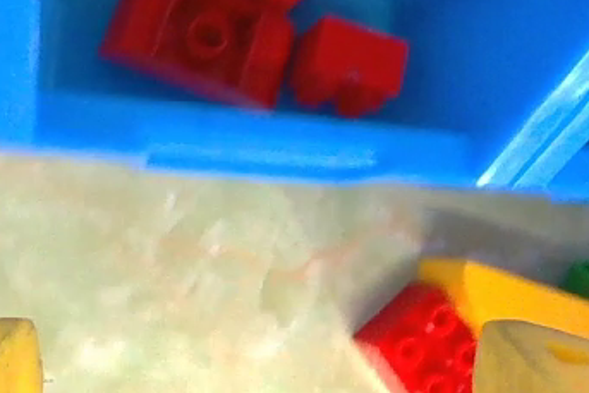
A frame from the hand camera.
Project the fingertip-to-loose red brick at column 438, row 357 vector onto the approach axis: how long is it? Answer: 3.5 inches
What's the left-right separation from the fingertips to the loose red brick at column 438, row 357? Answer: 2.4 inches to the right
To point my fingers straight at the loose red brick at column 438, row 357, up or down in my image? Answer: down
